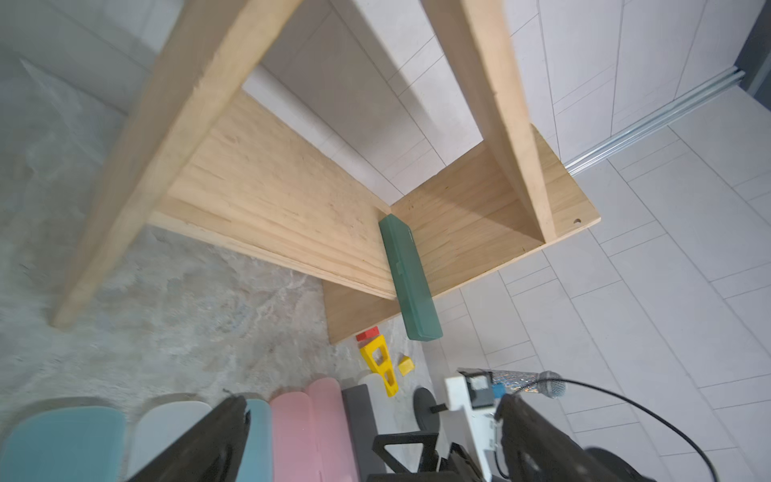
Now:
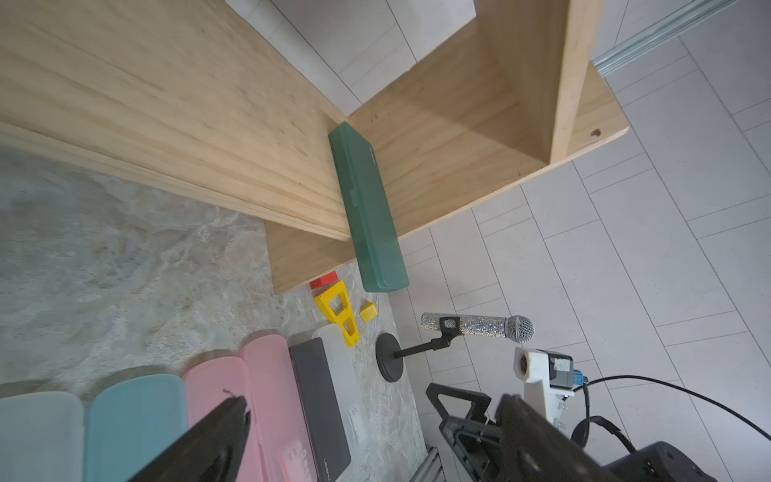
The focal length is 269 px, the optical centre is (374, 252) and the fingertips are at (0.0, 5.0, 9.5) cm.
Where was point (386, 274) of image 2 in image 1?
[425, 326]
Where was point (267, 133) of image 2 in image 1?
[344, 229]
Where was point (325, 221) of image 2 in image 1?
[379, 285]
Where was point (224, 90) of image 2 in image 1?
[322, 206]
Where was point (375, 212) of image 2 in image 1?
[415, 277]
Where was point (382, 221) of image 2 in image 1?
[420, 284]
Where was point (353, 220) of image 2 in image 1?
[398, 284]
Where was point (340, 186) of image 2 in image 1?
[388, 260]
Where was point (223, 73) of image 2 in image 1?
[321, 196]
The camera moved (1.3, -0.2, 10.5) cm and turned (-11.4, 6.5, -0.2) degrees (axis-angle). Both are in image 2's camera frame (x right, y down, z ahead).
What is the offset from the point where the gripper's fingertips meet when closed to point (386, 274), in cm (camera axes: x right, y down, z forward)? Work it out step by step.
Same point in image 1: (425, 326)
Lens distortion: small
Without the rotation = (425, 326) rotated by (11.4, -6.5, 0.2) degrees = (393, 270)
Disparity in x = 393 - 386 = 7 px, too small to triangulate
Depth by eye ≈ 28.6 cm
Right of the camera ≈ 1.2 cm
Down from the camera ≈ 2.2 cm
From the fingertips = (right, down, depth) - fingertips = (1.2, 2.2, 28.6) - (0.0, 5.0, 9.5) = (1.2, -2.8, 19.1) cm
Between the fingers? no
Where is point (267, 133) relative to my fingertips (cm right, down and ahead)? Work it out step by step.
Same point in image 1: (344, 229)
Lens distortion: small
Without the rotation = (344, 229) rotated by (11.4, -6.5, 0.2) degrees = (311, 172)
Disparity in x = 311 - 267 = 44 px
Pixels from centre = 311 - 374 = -63 px
Depth = (focal length * move right - pixels from centre * move ahead) / disparity = (269 * 1.3 - (-63) * 10.5) / 44 = (349.7 - (-661.5)) / 44 = 1011.2 / 44 = 23.0 cm
Right of the camera ≈ -9.2 cm
Down from the camera ≈ -9.6 cm
From the fingertips = (right, down, depth) - fingertips = (-9.2, -9.6, 23.0) - (0.0, 5.0, 9.5) = (-9.2, -14.6, 13.5) cm
Between the fingers? no
